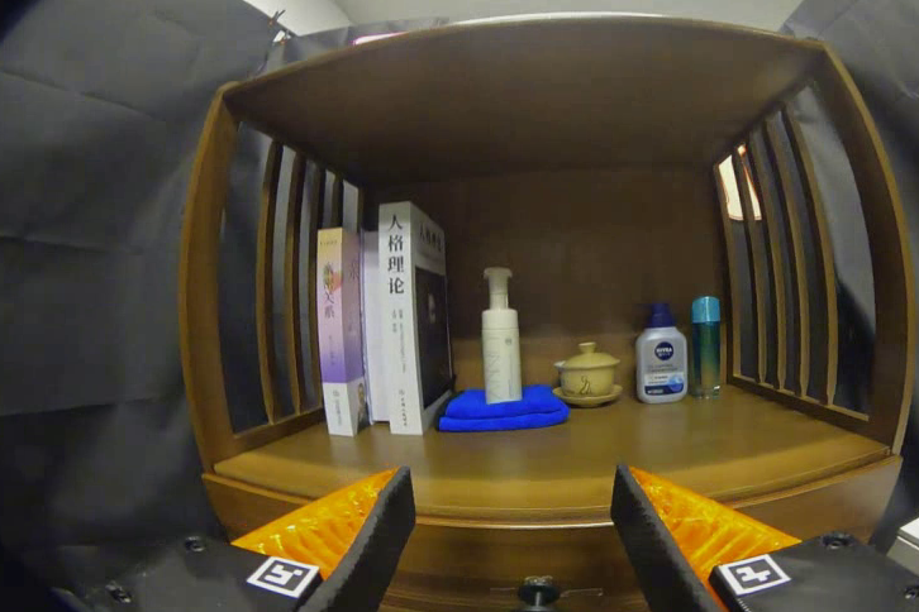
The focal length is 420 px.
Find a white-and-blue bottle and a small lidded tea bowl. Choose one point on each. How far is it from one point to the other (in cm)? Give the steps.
White-and-blue bottle: pixel (661, 357), depth ≈ 47.0 cm
Small lidded tea bowl: pixel (587, 373), depth ≈ 46.9 cm
Gap in the image plane ≈ 9.2 cm
Depth gap = 47.0 - 46.9 = 0.1 cm
Straight-line distance = sqrt(gap in the image plane^2 + depth gap^2) = sqrt(9.2^2 + 0.1^2) = 9.2 cm
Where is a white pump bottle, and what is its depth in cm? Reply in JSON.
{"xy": [500, 338], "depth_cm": 46.6}
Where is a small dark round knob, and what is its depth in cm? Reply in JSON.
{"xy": [536, 601], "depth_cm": 20.2}
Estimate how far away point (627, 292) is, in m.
0.568
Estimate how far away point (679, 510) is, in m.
0.108
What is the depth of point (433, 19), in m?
1.219
